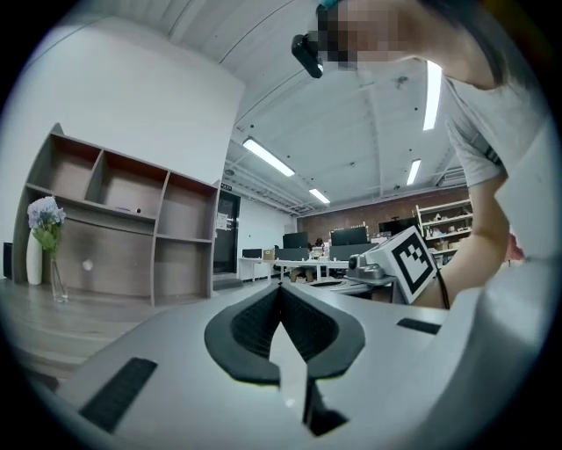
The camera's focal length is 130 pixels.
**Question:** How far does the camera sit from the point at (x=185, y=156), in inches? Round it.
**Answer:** Maybe 25 inches.

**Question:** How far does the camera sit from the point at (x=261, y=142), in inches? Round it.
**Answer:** Maybe 92 inches.

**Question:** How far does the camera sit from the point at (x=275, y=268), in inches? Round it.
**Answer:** Maybe 193 inches.

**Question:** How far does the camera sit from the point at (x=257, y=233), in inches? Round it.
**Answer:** Maybe 180 inches.

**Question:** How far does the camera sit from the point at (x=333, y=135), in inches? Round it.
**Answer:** Maybe 84 inches.

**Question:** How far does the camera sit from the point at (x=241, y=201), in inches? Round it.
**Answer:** Maybe 168 inches.

